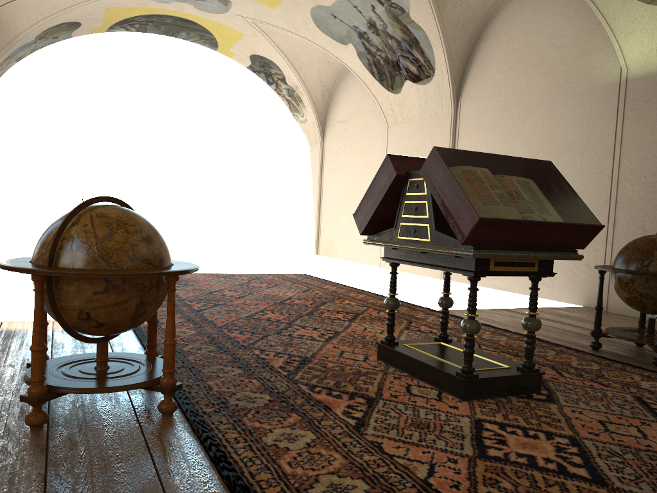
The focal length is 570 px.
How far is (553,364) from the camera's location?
571cm

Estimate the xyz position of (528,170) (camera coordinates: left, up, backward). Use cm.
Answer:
(-164, 72, -468)

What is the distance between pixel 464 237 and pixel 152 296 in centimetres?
220

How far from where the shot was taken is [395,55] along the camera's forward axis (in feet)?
48.7

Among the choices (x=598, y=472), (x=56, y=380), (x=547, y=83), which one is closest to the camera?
(x=598, y=472)

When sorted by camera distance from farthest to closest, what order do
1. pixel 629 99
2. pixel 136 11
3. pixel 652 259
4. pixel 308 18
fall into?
1. pixel 136 11
2. pixel 308 18
3. pixel 629 99
4. pixel 652 259

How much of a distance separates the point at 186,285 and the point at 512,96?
796 cm

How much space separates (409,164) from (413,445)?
8.37 feet

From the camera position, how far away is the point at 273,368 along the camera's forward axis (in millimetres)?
5007

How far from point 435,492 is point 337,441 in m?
0.77

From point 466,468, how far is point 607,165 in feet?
28.5

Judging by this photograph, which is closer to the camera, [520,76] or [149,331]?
[149,331]

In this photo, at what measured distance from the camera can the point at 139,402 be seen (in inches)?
159

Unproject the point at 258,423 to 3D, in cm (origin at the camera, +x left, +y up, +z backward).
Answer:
(45, -107, -368)

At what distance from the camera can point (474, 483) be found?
9.77 feet

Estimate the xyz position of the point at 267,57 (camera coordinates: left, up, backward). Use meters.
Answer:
(2.08, 6.87, -19.52)

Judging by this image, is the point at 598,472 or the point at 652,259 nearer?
the point at 598,472

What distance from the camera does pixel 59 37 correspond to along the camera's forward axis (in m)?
18.2

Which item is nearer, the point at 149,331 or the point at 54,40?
the point at 149,331

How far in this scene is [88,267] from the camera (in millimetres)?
3502

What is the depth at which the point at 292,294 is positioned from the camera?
32.6 ft

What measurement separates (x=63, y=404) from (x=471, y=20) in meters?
12.3

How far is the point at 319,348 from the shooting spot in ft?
19.4
